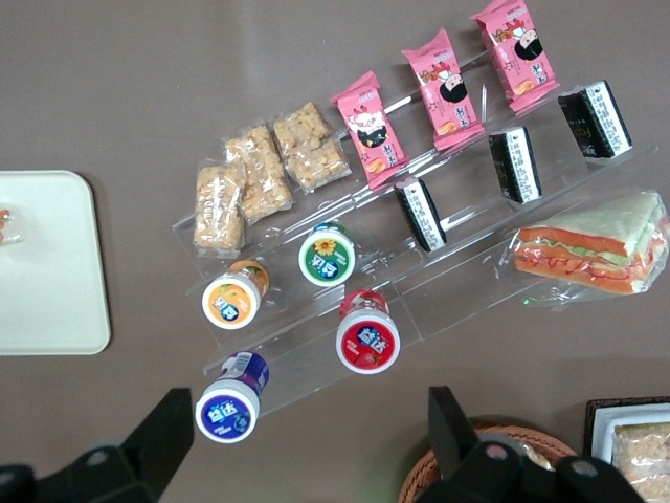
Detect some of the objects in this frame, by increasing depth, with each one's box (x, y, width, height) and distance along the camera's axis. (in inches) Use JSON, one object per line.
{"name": "wrapped sandwich", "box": [513, 192, 155, 102], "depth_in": 11.9}
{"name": "white bottle purple label", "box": [201, 352, 68, 88], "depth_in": 14.1}
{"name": "black wrapped snack", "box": [558, 81, 74, 77], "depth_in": 15.4}
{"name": "white bottle green label", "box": [304, 222, 49, 61], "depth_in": 15.5}
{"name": "black wrapped snack", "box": [489, 127, 53, 76], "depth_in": 15.8}
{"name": "black wrapped snack", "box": [395, 177, 52, 76], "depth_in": 16.2}
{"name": "pink snack packet", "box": [471, 0, 88, 112], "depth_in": 17.5}
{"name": "pink snack packet", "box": [402, 28, 82, 122], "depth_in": 18.1}
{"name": "pink snack packet", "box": [331, 71, 77, 119], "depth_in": 18.7}
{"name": "clear plastic tray", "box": [174, 54, 482, 360], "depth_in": 22.7}
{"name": "white tray", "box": [0, 171, 110, 184], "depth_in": 23.0}
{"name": "white tray", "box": [591, 403, 79, 60], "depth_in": 23.1}
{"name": "brown wicker basket", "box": [398, 425, 178, 78], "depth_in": 23.3}

